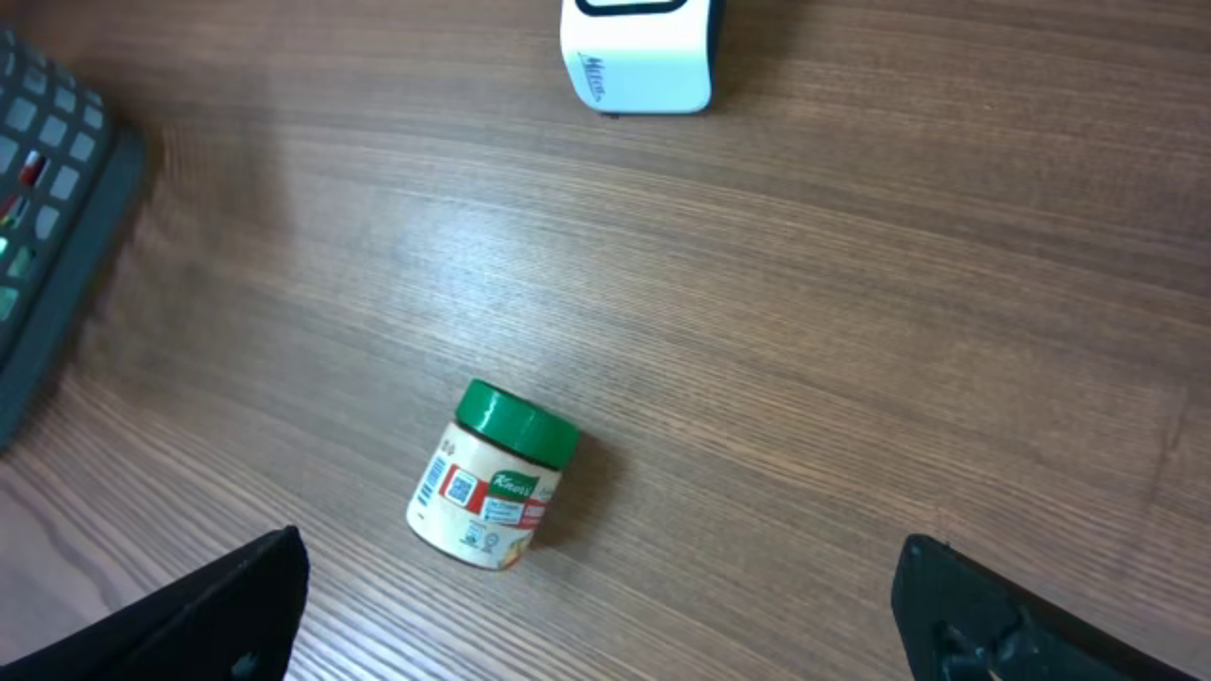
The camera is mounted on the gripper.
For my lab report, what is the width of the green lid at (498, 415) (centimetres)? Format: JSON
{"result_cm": 2.3}
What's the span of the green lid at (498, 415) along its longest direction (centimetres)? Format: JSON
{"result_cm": 6.2}
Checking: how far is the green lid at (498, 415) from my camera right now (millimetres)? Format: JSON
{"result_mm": 303}
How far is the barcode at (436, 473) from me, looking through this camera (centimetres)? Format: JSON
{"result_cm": 30.8}
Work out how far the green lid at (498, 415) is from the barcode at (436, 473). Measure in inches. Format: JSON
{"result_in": 1.8}
